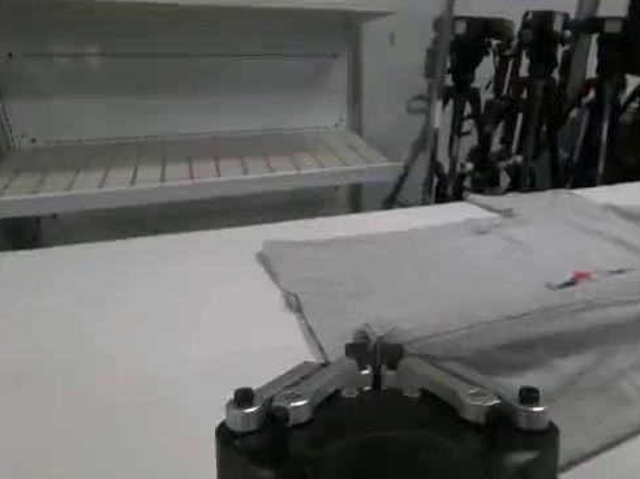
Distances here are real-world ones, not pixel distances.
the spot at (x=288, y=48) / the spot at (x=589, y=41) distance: 0.979 m.
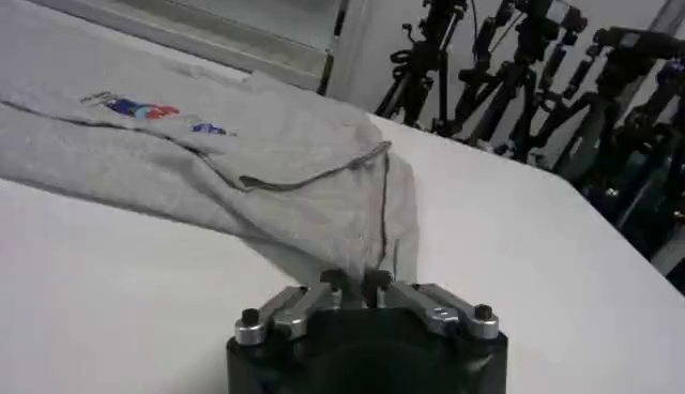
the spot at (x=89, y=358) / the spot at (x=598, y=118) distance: 1.244 m.
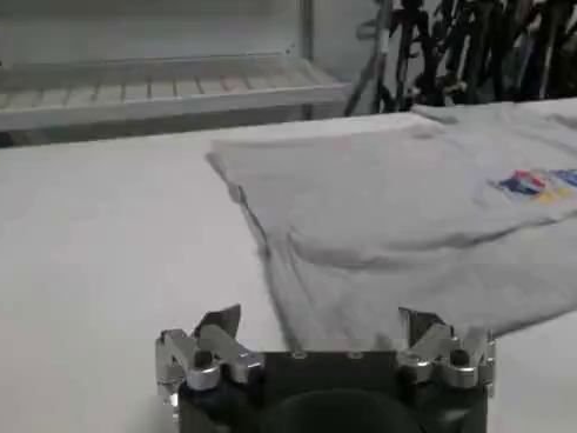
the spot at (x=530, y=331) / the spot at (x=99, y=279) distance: 0.308 m.
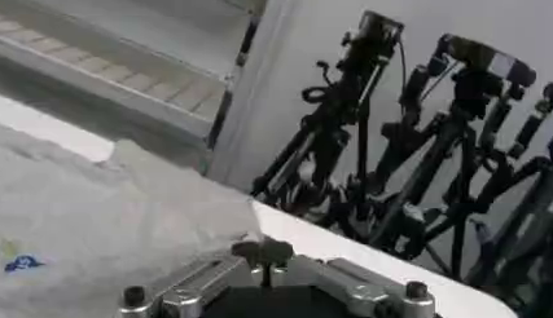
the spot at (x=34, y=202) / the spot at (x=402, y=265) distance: 0.417 m.
